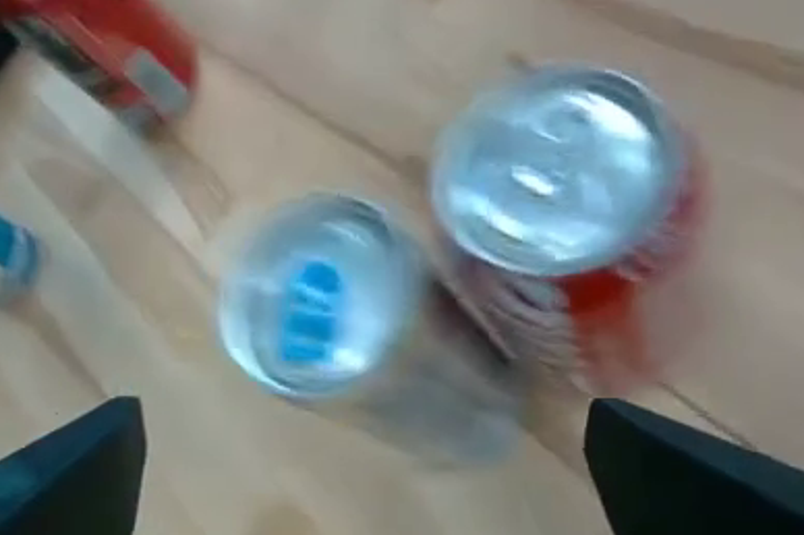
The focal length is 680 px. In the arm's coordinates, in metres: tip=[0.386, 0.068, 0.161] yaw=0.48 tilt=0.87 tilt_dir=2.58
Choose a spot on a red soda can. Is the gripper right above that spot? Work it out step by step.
Red soda can: pixel (568, 166)
Where the gripper would land: (583, 513)
Error right in the picture ≈ 0.028 m (measured parallel to the ground, though from here the point appears left of the landing spot)
Error up in the picture ≈ 0.067 m
Picture right, in the arm's axes = (cos(yaw), sin(yaw)) = (cos(0.48), sin(0.48)) = (0.887, 0.462)
Picture up, in the arm's axes = (-sin(yaw), cos(yaw)) = (-0.462, 0.887)
Move = error right * picture right + error up * picture up = 0.028 * (0.887, 0.462) + 0.067 * (-0.462, 0.887) = (-0.006, 0.072) m
Target = tip + move = (0.386, 0.068) + (-0.006, 0.072) = (0.380, 0.140) m
Length of the move = sqrt((-0.006)^2 + 0.072^2) = 0.072 m
Lined up (within 0.02 m)? 0.072 >= 0.02, so no
